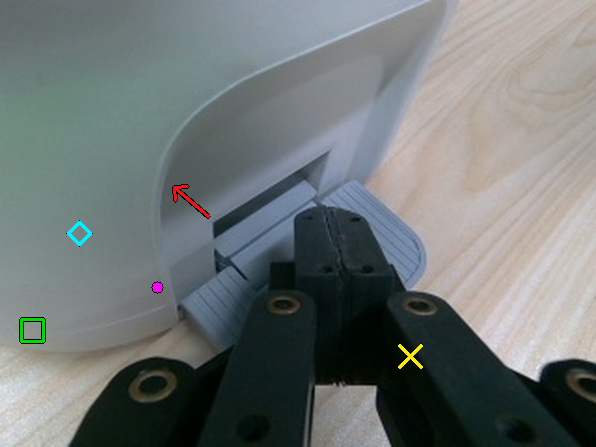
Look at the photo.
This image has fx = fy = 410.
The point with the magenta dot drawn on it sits 3.3 inches from the camera.
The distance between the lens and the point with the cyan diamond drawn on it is 2.4 inches.
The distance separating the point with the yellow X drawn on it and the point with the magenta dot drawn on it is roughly 2.0 inches.
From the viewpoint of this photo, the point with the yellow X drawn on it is 2.4 inches away.
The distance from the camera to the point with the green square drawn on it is 3.2 inches.
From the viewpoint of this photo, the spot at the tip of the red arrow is 2.9 inches away.
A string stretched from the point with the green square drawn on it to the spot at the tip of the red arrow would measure 1.7 inches.
